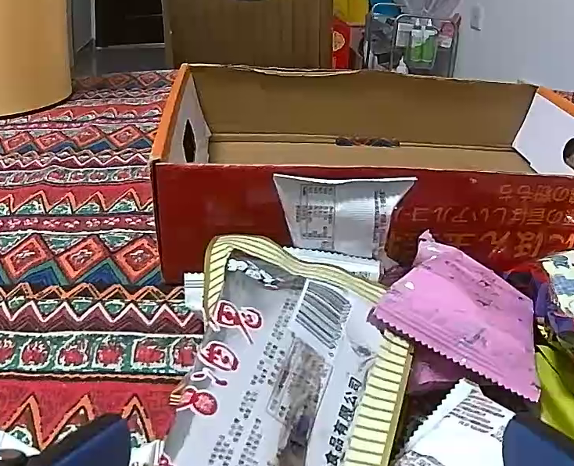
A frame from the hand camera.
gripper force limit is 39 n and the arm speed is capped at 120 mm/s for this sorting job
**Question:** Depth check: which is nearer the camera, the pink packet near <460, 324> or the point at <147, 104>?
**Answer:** pink packet near <460, 324>

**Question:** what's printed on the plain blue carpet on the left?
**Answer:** it's not plain blue, it's mostly red and patterned

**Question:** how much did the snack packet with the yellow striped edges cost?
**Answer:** can't tell from the photo

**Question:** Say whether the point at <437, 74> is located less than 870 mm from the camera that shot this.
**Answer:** no

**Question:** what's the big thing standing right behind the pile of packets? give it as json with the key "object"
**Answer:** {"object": "open cardboard box"}

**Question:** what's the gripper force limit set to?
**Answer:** the gripper force limit is 39 n.

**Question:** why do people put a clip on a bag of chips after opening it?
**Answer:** it keeps air and moisture out so the chips stay crisp.

